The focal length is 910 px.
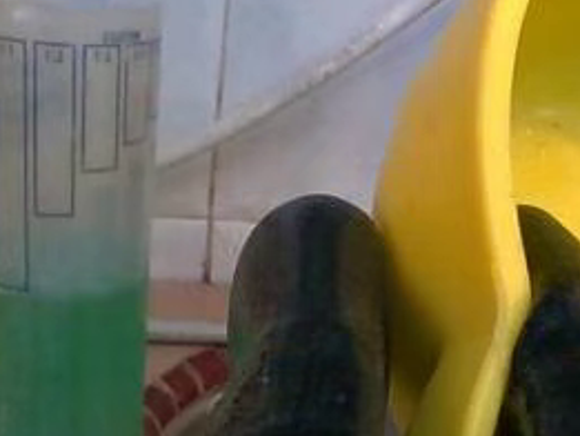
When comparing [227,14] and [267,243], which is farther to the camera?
[227,14]

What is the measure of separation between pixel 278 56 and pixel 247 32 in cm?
2.0

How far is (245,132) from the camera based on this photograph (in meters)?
0.475

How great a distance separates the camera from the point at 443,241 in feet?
0.276

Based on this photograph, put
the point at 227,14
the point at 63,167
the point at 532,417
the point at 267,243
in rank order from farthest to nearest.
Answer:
the point at 227,14 → the point at 63,167 → the point at 267,243 → the point at 532,417

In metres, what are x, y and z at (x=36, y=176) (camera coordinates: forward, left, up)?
(0.270, 0.075, 0.012)

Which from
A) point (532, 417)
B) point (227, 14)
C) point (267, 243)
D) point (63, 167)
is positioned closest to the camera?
point (532, 417)

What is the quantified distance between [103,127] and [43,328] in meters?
0.068

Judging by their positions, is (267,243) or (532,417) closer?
(532,417)

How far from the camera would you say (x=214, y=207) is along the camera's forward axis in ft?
1.596

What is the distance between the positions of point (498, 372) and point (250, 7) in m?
0.406

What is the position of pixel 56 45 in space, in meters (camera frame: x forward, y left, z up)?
(0.259, 0.066, 0.049)

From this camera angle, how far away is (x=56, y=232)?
27.7cm

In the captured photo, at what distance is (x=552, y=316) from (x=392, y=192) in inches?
1.28

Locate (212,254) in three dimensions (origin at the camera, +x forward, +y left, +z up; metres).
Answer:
(0.495, 0.043, -0.020)

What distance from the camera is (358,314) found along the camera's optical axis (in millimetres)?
75

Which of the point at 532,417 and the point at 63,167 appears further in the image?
the point at 63,167

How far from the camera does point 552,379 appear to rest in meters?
0.066

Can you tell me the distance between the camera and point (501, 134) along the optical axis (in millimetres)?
79

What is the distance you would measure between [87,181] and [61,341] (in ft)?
0.178

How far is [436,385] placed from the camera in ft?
0.250

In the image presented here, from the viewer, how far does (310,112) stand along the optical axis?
0.480 m

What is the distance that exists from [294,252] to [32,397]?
23.5cm
